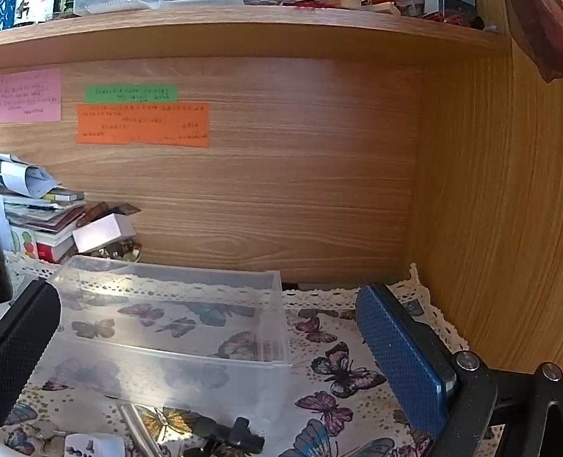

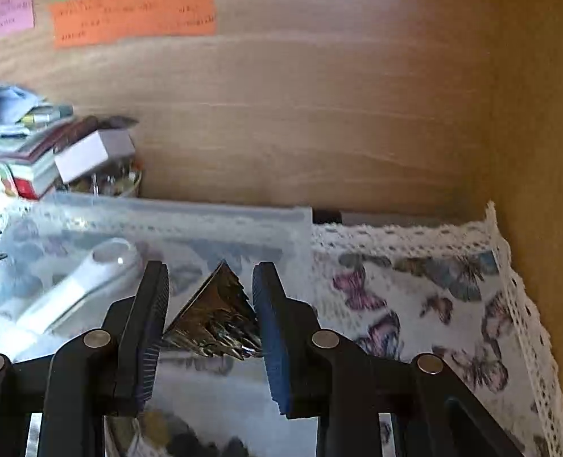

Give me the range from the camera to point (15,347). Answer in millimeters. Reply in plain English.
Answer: Roughly 212 mm.
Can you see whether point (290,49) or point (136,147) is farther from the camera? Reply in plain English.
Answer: Point (136,147) is the farther one.
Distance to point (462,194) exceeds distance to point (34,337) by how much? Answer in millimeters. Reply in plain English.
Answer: Close to 185 mm.
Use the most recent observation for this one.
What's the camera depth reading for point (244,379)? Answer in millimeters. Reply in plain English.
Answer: Roughly 237 mm from the viewpoint.
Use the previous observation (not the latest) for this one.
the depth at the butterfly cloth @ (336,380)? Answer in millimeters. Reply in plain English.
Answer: 342 mm or so.
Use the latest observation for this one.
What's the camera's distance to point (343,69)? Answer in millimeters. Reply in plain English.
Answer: Roughly 332 mm from the viewpoint.
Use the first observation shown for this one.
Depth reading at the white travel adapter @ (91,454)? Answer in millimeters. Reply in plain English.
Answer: Looks like 181 mm.
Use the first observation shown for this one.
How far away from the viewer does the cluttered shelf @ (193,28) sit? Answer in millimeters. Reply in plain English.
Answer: It's about 249 mm away.
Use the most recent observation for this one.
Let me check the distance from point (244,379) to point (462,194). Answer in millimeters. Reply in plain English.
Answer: They're about 339 mm apart.
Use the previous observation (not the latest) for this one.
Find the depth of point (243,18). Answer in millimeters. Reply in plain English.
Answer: Roughly 234 mm from the viewpoint.
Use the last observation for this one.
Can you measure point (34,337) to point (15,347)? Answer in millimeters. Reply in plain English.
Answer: My estimate is 20 mm.
